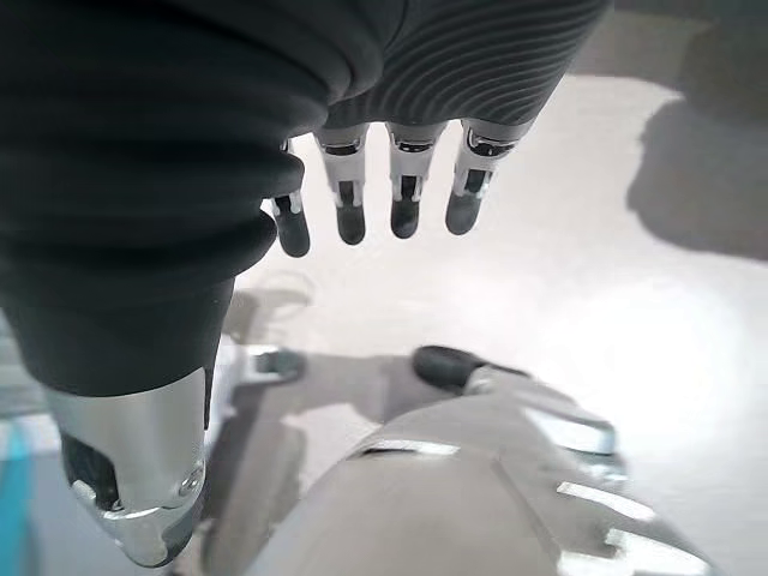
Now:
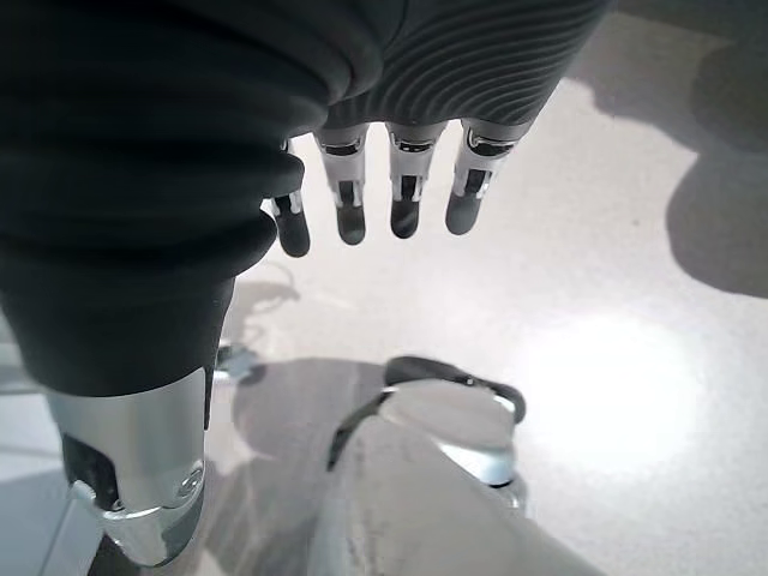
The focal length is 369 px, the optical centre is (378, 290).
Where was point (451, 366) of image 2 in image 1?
[471, 354]
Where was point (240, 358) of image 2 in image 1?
[282, 360]
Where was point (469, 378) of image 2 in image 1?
[490, 364]
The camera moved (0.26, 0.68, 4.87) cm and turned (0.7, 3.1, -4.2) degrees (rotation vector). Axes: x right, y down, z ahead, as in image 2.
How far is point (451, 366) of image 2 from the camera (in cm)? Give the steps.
In image 1: (471, 354)
Lens distortion: small
Without the rotation = (471, 354) rotated by (-0.7, -3.1, 4.2) degrees = (445, 364)
Parallax in x = 445 - 451 = -6 px, too small to triangulate
Depth by eye ≈ 49.4 cm
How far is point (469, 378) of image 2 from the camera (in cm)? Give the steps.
In image 1: (490, 364)
Lens distortion: small
Without the rotation = (490, 364) rotated by (-0.7, -3.1, 4.2) degrees = (463, 375)
Parallax in x = 463 - 469 = -6 px, too small to triangulate
Depth by eye ≈ 48.3 cm
